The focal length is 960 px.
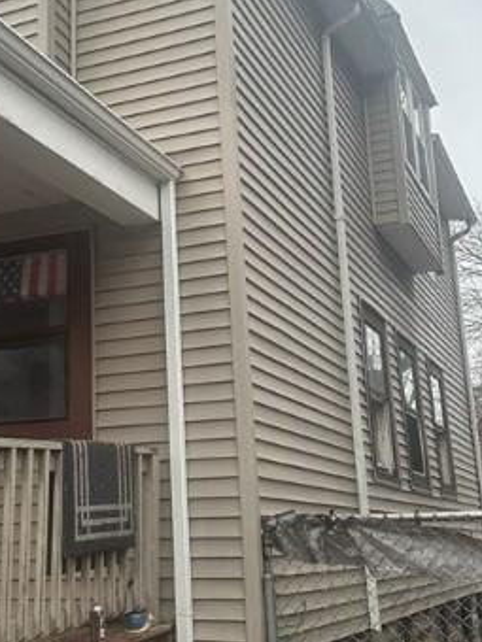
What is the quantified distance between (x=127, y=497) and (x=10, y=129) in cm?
199

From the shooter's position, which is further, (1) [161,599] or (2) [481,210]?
(2) [481,210]

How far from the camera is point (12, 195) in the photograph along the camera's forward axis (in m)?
5.71

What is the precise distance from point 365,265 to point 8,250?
4.15 meters

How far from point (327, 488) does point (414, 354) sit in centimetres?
418

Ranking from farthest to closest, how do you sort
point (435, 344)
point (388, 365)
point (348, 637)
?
point (435, 344) > point (388, 365) > point (348, 637)

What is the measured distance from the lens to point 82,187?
513 cm

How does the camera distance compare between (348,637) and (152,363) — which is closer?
(152,363)

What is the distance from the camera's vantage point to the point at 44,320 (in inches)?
237

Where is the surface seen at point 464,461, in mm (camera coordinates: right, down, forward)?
(3035, 1902, 13796)

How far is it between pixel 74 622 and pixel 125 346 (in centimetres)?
176

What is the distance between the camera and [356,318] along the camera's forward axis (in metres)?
8.64

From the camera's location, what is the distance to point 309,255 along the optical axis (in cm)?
742

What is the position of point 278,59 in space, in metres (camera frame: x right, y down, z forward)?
(0.29, -2.01, 7.31)

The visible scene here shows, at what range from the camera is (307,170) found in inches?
304

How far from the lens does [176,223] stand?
19.3 feet

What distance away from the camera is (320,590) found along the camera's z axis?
21.2 ft

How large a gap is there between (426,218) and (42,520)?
7243 millimetres

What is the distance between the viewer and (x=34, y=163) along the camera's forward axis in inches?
188

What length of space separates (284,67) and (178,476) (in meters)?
3.54

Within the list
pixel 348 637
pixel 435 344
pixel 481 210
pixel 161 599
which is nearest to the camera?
pixel 161 599

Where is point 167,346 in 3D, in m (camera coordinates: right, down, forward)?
(-0.43, 0.14, 5.64)

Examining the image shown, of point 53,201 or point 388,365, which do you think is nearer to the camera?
point 53,201
